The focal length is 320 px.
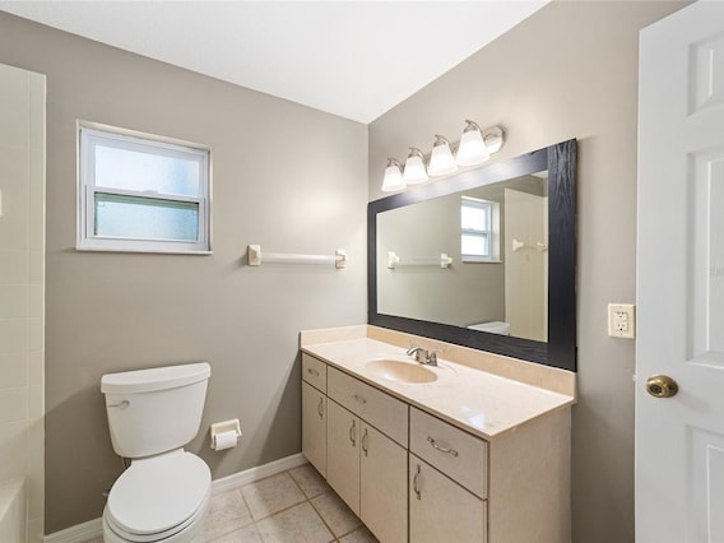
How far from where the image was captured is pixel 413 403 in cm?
124

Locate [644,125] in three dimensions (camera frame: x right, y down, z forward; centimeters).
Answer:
(91, -47, 107)

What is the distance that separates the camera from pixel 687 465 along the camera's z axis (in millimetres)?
977

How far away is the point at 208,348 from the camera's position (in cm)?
178

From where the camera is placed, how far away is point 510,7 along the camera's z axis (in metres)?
1.41

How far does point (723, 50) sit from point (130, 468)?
2561 mm

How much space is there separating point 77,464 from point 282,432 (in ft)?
3.42

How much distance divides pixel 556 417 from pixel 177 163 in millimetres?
2242

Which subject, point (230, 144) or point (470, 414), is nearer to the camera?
point (470, 414)

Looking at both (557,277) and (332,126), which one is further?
(332,126)

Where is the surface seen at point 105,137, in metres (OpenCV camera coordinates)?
(-1.34, -0.70, 1.58)

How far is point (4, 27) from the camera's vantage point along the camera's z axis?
132 cm

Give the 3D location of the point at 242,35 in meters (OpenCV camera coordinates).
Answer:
(-0.59, -1.15, 1.51)

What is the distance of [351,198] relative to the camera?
237cm

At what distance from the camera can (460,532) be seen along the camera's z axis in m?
1.08

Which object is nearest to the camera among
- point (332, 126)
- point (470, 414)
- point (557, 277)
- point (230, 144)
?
point (470, 414)

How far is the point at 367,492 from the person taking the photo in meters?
1.48

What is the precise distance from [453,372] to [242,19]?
1952mm

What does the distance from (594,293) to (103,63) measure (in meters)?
2.48

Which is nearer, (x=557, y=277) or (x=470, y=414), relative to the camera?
(x=470, y=414)

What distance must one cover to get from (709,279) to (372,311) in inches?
67.9

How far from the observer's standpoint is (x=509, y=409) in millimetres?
1180

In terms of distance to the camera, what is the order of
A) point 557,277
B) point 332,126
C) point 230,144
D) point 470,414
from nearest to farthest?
point 470,414 → point 557,277 → point 230,144 → point 332,126
